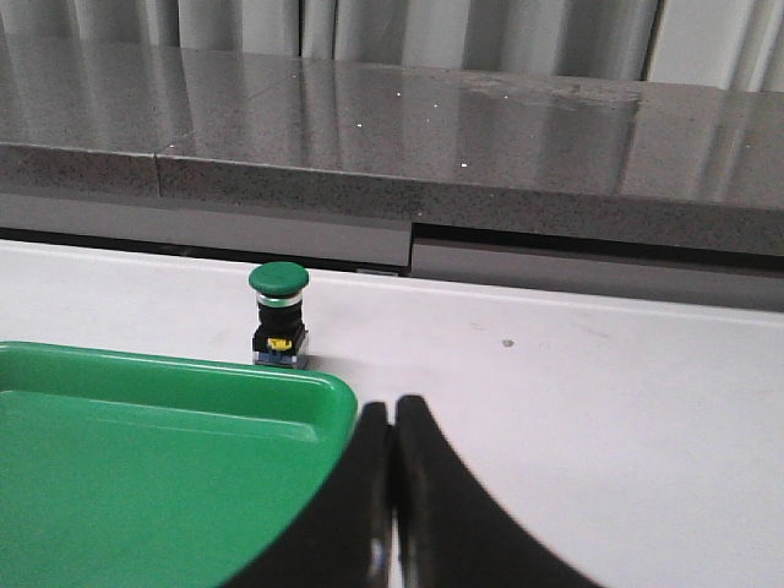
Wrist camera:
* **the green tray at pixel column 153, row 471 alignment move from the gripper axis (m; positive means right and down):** (-0.13, 0.14)
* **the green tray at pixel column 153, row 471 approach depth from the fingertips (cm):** 18
